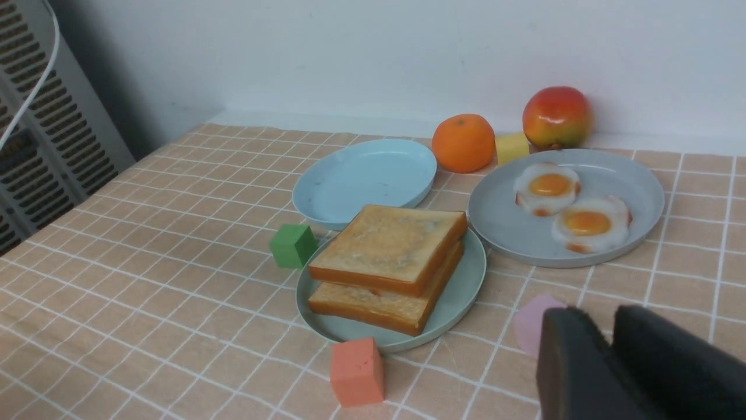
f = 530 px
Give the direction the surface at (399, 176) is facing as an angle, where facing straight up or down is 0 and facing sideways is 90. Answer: 2 deg
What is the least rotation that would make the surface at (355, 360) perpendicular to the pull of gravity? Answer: 2 deg
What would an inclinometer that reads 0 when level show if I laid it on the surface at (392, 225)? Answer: 3 deg
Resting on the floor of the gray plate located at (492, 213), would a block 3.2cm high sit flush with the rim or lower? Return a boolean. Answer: false
